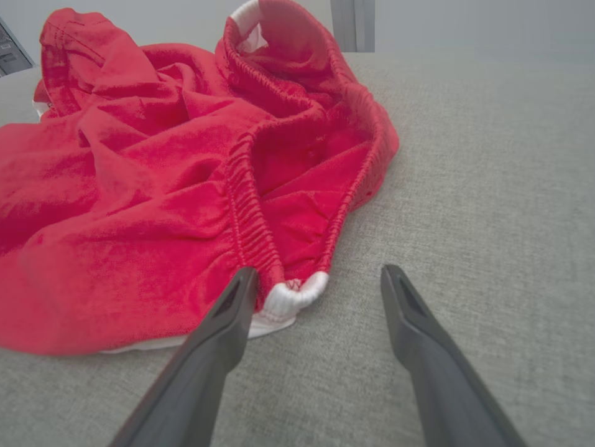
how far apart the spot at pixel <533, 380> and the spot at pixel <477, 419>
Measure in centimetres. approx 4.5 cm
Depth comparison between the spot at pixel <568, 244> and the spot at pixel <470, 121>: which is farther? The farther one is the spot at pixel <470, 121>.
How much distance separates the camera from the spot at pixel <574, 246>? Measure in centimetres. About 10.6 cm from the camera.
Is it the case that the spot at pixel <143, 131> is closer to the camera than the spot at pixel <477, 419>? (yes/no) No
